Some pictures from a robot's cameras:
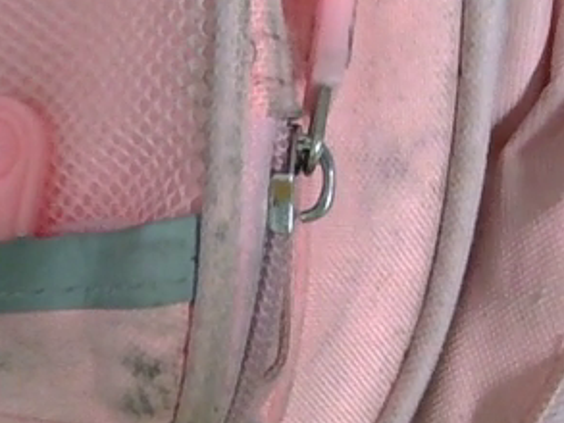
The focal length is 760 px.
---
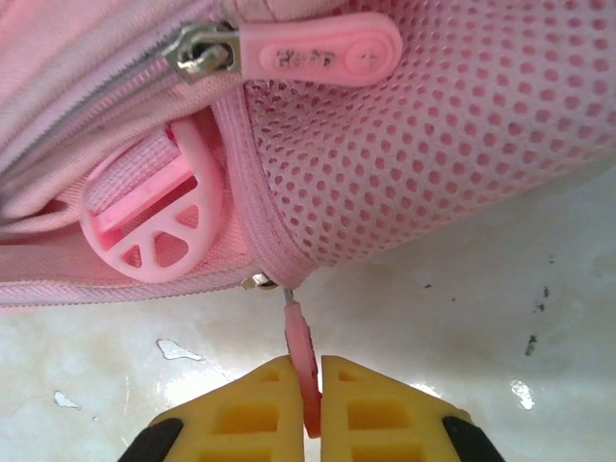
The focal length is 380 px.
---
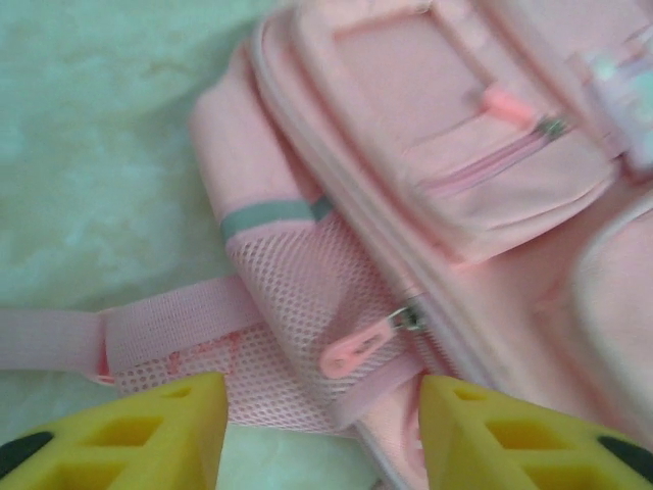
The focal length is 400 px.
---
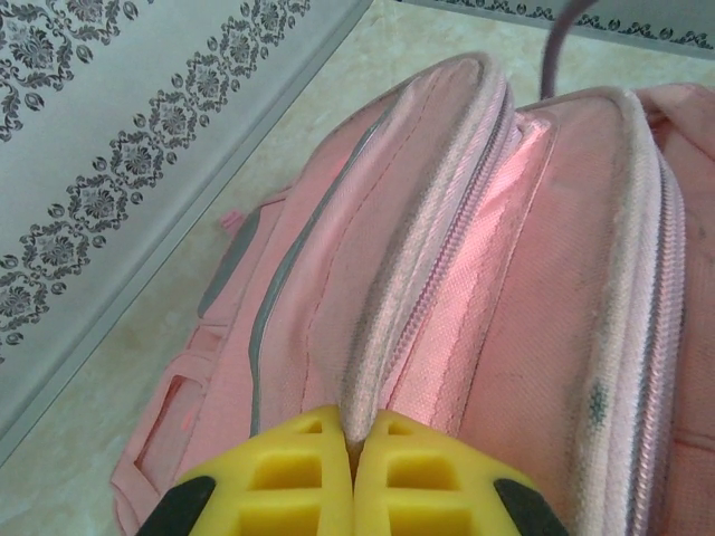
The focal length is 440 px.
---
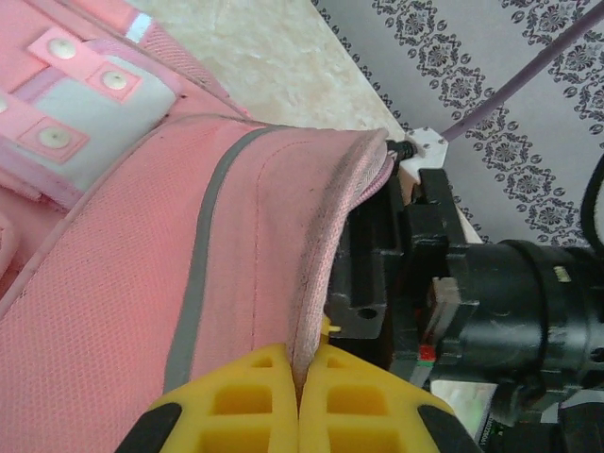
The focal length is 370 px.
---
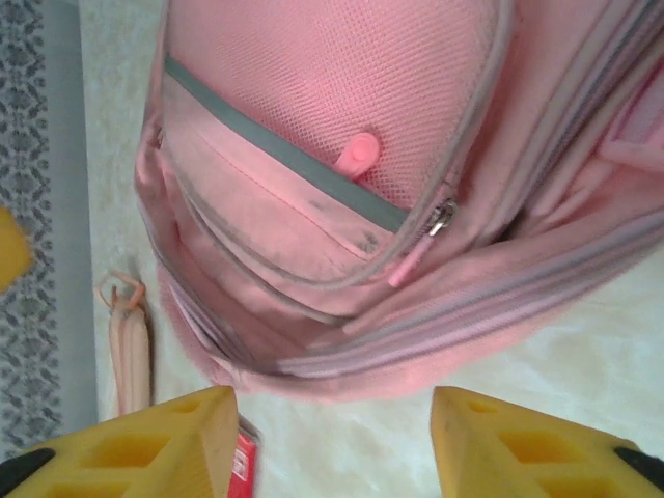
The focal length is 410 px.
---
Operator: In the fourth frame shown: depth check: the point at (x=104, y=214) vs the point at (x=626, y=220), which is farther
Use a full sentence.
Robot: Of the point at (x=104, y=214) and the point at (x=626, y=220), the one sitting further away is the point at (x=104, y=214).
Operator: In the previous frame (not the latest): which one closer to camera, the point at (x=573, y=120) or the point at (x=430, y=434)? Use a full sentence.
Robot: Of the point at (x=573, y=120) and the point at (x=430, y=434), the lower depth value goes to the point at (x=430, y=434).
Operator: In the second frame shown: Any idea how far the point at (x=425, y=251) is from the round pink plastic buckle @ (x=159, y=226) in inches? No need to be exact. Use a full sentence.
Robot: The distance from the point at (x=425, y=251) to the round pink plastic buckle @ (x=159, y=226) is 3 inches.
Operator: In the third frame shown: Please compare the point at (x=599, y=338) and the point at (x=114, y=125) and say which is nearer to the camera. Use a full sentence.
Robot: Of the point at (x=599, y=338) and the point at (x=114, y=125), the shallower in depth is the point at (x=599, y=338).
